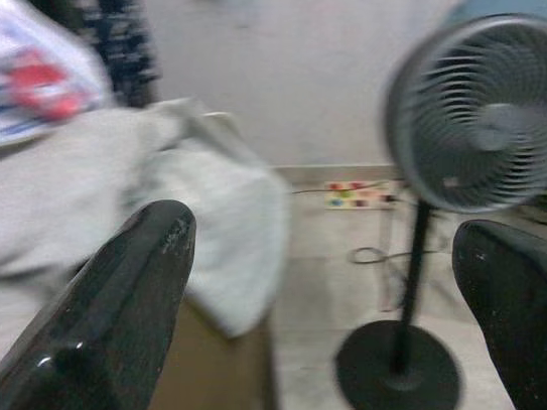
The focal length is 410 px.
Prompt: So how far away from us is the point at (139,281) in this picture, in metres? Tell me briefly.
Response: Estimated at 0.068 m.

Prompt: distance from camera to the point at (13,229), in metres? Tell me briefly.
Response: 0.230 m.

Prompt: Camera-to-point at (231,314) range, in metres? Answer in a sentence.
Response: I'd estimate 0.321 m.

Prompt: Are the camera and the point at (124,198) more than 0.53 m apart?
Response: No

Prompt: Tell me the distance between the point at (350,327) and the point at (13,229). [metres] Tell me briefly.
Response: Just about 0.958 m.

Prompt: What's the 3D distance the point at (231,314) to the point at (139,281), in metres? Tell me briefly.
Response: About 0.263 m, straight-line.

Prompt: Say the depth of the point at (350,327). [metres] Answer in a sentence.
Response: It's about 1.070 m away.

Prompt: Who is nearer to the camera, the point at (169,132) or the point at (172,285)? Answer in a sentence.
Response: The point at (172,285) is closest.

